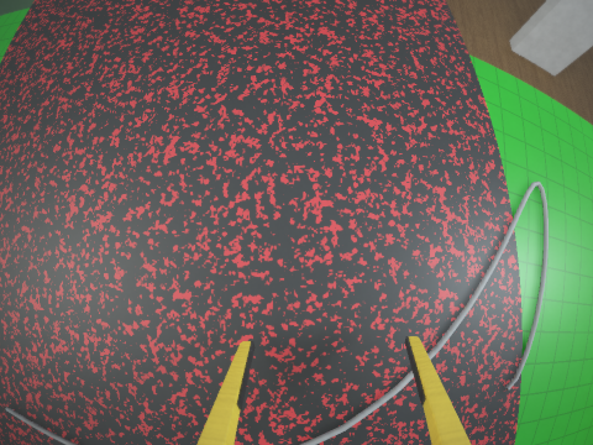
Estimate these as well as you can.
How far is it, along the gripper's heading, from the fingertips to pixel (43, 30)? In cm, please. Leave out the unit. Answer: 11.2
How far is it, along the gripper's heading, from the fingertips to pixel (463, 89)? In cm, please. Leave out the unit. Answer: 11.3
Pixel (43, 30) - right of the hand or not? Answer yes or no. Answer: no
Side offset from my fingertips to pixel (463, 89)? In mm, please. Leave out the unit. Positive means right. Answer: +92
